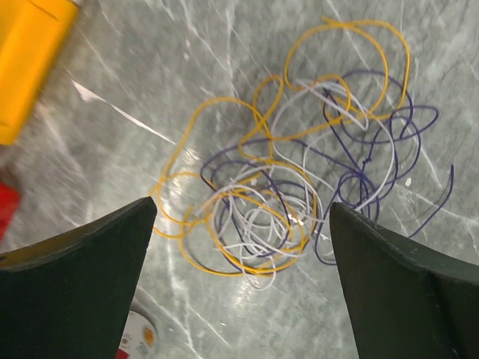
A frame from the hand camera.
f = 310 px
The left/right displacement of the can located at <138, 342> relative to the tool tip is 9.1 centimeters left.
